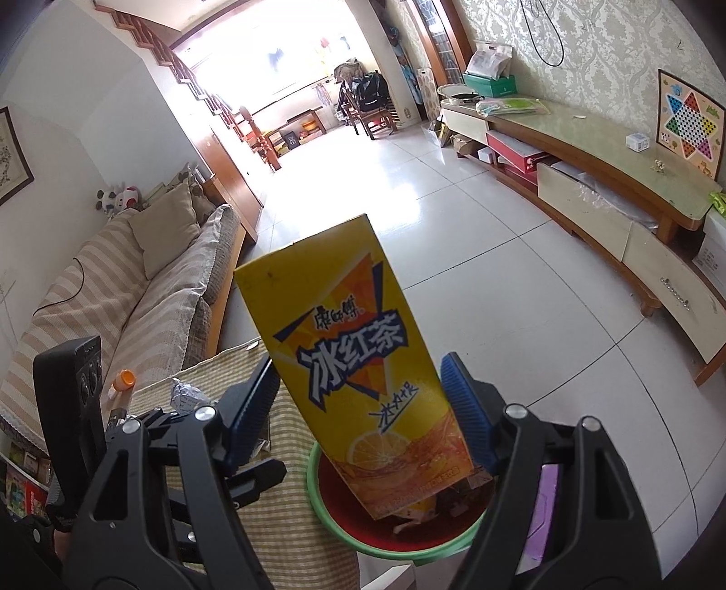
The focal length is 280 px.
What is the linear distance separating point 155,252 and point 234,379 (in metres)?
1.40

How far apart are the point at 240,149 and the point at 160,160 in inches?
43.62

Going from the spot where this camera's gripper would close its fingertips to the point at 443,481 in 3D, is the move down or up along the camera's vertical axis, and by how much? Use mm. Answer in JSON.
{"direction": "down", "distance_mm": 56}

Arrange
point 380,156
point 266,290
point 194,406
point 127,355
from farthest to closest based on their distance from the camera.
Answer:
point 380,156 > point 127,355 > point 194,406 > point 266,290

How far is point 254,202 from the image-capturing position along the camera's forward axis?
2284 millimetres

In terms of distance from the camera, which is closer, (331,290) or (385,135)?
(331,290)

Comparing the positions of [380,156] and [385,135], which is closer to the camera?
[380,156]

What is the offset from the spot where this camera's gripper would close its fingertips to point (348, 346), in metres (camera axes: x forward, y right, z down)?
(-0.032, -0.006, -0.014)

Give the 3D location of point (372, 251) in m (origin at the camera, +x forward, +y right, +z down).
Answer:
(0.098, 0.004, -0.012)

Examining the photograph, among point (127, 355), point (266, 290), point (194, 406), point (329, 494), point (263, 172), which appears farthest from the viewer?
point (263, 172)

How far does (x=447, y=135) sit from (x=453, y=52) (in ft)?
2.15

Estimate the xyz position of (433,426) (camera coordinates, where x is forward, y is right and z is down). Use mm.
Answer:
(103, 30, 59)

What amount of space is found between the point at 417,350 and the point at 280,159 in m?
4.43

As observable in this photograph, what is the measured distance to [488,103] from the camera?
1005 mm

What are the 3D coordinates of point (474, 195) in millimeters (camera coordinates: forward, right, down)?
(1297, 581, -457)

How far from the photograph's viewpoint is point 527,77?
976mm

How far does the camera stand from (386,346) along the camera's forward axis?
0.327ft

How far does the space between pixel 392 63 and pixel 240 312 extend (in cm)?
263.8

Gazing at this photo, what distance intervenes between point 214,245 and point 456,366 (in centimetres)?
147.0

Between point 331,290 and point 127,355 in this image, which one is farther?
point 127,355

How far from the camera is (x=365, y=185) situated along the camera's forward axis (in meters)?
1.87

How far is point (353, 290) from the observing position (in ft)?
0.32

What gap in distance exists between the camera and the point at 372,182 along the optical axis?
1.85 metres

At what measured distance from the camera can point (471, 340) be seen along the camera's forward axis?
2.635ft

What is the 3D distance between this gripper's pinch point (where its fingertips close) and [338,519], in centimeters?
27.1

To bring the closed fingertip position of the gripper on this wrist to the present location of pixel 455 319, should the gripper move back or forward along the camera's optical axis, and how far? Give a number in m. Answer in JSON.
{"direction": "forward", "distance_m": 0.747}

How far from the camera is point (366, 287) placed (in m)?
0.10
